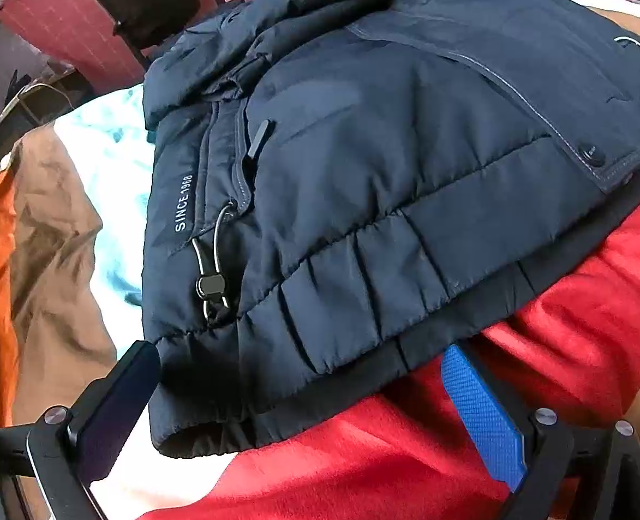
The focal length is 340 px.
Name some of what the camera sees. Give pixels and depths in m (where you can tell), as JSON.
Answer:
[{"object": "cord lock", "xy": [213, 287]}, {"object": "dark navy padded jacket", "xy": [405, 164]}, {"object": "black office chair", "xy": [154, 6], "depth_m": 1.160}]

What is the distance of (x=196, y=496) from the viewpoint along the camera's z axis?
10.1cm

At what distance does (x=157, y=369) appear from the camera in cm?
10.0

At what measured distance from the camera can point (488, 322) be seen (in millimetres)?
94

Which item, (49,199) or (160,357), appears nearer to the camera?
(160,357)

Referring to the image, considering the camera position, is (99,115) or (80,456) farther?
(99,115)

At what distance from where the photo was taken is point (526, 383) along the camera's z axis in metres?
0.085

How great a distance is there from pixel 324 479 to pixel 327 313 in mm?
54

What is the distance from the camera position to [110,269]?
0.757 ft

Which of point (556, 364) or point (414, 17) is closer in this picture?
point (556, 364)

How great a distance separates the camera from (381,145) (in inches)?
4.49

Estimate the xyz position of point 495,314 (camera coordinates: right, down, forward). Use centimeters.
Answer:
(5.5, 1.7, 9.4)

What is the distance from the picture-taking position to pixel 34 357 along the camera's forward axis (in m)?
0.199

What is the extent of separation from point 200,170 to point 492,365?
0.183 meters

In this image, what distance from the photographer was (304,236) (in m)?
0.112

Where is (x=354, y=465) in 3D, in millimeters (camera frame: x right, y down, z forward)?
(12, 63, 90)

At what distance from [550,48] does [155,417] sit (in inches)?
9.43

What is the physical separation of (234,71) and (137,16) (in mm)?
1548
